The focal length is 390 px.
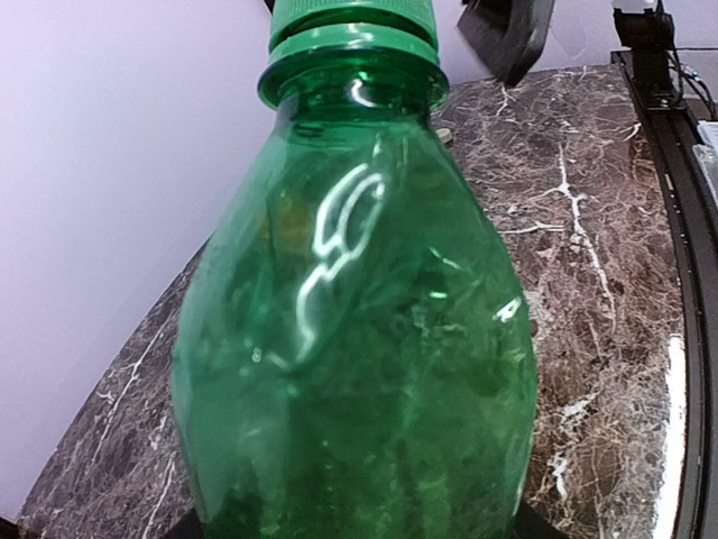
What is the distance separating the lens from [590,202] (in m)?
0.341

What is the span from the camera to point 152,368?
0.469m

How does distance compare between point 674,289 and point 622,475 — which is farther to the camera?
point 674,289

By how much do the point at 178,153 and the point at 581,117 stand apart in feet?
2.270

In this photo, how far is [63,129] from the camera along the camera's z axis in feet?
1.568

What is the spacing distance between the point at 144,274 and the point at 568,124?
0.725 meters

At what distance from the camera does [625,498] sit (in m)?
0.161

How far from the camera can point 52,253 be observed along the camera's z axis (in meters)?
0.480

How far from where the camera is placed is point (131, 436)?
390 mm

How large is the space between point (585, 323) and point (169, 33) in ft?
2.724

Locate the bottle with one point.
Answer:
(353, 338)

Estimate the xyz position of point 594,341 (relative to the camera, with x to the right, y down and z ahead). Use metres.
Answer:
(0.182, 0.053, 0.244)

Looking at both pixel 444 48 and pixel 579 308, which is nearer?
pixel 579 308

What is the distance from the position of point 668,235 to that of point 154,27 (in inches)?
34.15

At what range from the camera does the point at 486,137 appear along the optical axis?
52.2cm

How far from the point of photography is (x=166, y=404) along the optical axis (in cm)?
40.5

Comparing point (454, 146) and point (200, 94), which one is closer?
point (454, 146)

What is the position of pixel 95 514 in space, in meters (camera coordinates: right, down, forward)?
(-0.294, 0.283, 0.316)
